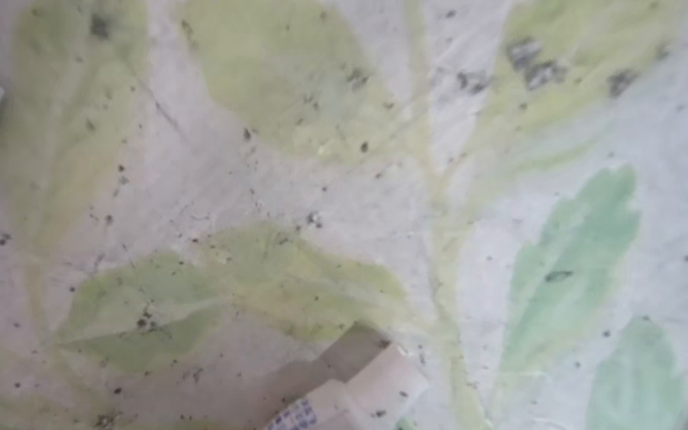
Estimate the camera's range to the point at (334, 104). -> ~9.3 cm.
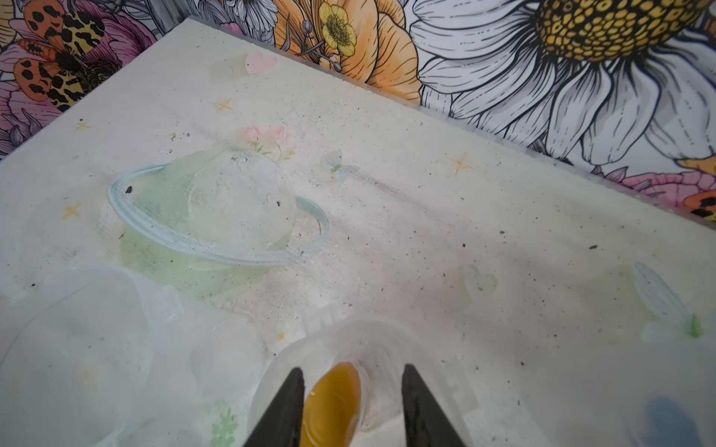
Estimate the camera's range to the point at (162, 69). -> ~39.0 cm.
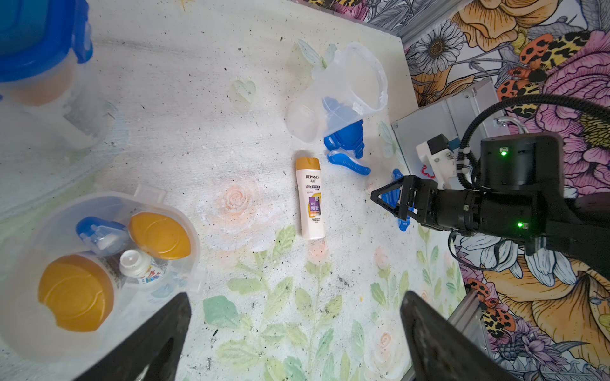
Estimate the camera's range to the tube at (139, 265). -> ~14.9 cm.
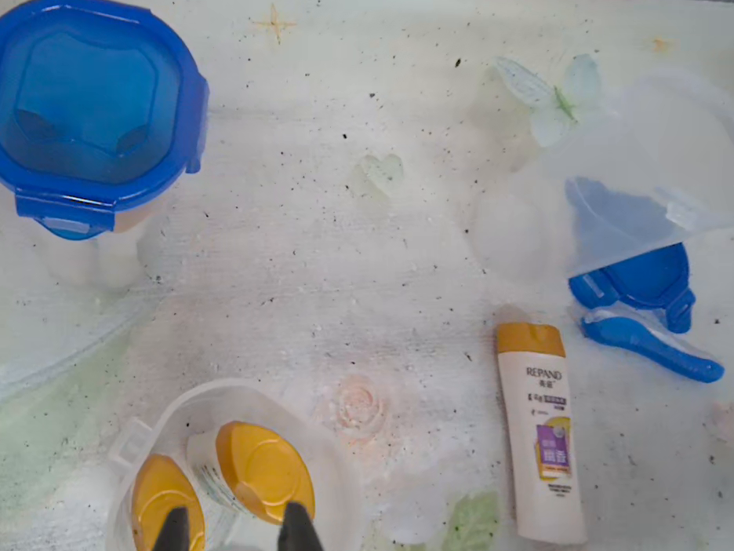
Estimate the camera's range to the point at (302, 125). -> ~37.8 cm.
